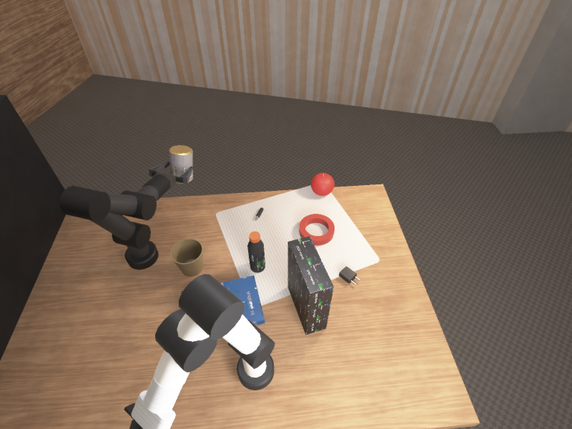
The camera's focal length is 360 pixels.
Query: Distance, the box located at 309,284 to the cup located at 188,254?
A) 44.5 centimeters
B) 10.2 centimeters
C) 21.3 centimeters
Result: A) 44.5 centimeters
Query: Estimate the distance that separates the charger located at 348,275 and pixel 310,261.
A) 6.0 centimeters
B) 12.0 centimeters
C) 24.1 centimeters
Result: C) 24.1 centimeters
Query: Distance of the cup located at 188,254 from camera < 200 centimeters?
A) No
B) Yes
Result: B) Yes
